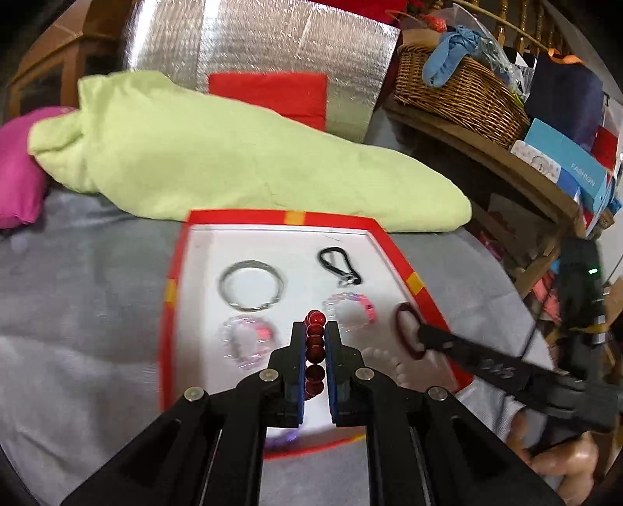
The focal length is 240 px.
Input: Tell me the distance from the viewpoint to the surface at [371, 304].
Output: ~24.9 cm
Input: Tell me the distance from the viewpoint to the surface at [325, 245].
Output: ~31.3 cm
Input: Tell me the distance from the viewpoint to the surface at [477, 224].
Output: ~72.6 cm
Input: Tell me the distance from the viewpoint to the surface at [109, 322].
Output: ~16.8 cm
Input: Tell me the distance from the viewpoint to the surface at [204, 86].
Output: ~59.0 cm
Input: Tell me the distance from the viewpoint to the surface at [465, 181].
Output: ~77.9 cm
